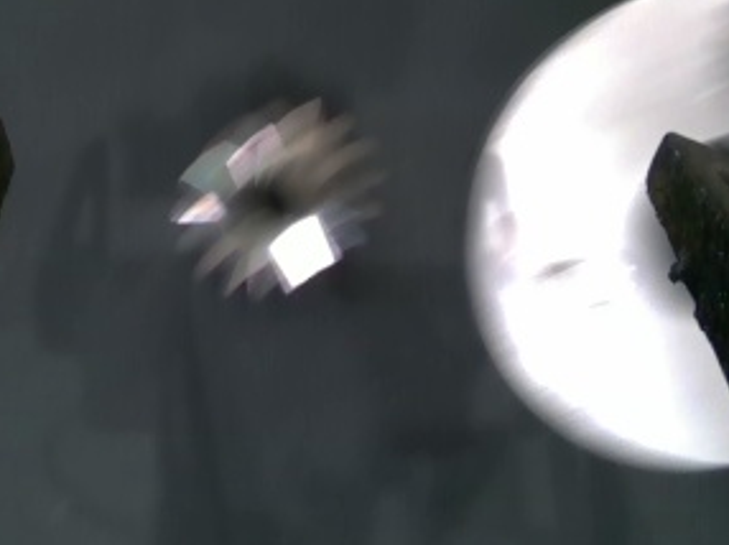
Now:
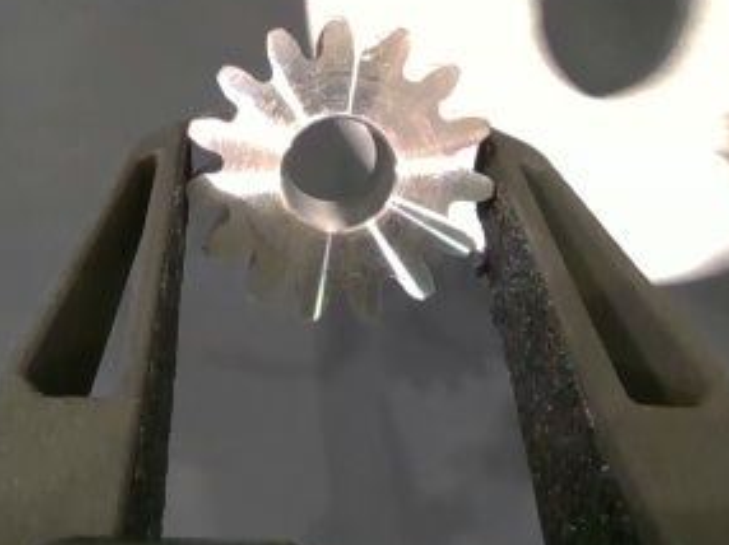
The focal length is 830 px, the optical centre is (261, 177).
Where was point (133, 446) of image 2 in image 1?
on the gripper
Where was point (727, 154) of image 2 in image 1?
out of view
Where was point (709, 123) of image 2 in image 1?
out of view
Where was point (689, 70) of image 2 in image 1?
out of view
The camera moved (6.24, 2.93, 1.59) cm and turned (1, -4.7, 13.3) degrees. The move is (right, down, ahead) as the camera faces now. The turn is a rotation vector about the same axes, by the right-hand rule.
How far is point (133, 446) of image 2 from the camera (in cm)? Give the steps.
Same point in image 1: it moves with the camera, so can't triangulate
Depth by eye ≈ 7.2 cm
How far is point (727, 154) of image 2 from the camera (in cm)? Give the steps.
Same point in image 1: out of view, so can't triangulate
Depth by eye ≈ 20.1 cm
